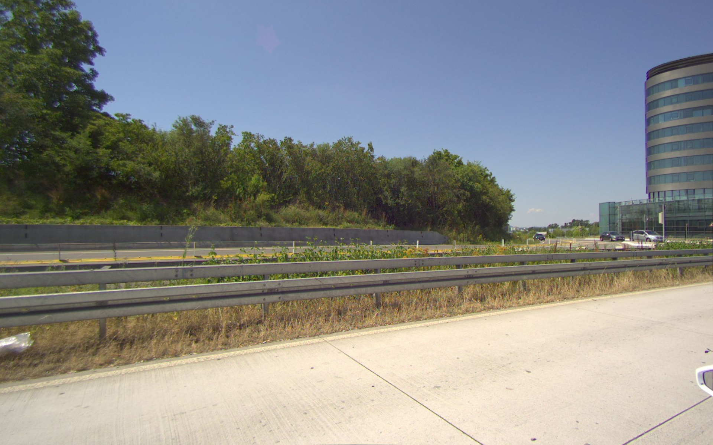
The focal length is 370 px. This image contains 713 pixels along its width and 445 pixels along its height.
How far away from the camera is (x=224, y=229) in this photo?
19874 millimetres

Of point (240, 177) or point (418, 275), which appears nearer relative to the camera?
point (418, 275)

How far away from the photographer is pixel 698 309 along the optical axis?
22.4 ft

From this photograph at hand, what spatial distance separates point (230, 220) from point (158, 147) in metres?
5.30

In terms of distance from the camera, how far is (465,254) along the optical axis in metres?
7.51

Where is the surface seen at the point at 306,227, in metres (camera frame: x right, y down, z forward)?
(-3.31, 0.15, 22.85)

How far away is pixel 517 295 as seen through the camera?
25.2 feet

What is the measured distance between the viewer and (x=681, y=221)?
224ft

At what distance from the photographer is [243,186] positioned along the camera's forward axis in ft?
75.0

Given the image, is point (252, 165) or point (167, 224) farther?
point (252, 165)

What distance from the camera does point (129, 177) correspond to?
20.9 meters

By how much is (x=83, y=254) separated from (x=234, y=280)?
35.6 feet

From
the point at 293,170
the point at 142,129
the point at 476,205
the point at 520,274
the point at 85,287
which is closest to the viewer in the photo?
the point at 85,287

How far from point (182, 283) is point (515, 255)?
6.81 meters

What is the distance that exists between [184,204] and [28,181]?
6.75m

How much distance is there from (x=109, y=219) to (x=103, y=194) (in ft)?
5.56

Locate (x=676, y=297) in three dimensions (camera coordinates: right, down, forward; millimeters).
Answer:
(6998, 1526, 8070)

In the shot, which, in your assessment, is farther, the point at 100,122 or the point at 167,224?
the point at 100,122

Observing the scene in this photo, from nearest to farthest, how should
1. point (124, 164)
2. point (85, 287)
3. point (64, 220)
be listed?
point (85, 287), point (64, 220), point (124, 164)

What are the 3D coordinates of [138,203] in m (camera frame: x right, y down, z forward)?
(-11.45, -1.10, 18.96)

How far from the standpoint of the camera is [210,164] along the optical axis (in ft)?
75.5

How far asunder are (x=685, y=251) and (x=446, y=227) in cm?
2297

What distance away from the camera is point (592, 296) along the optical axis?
786cm
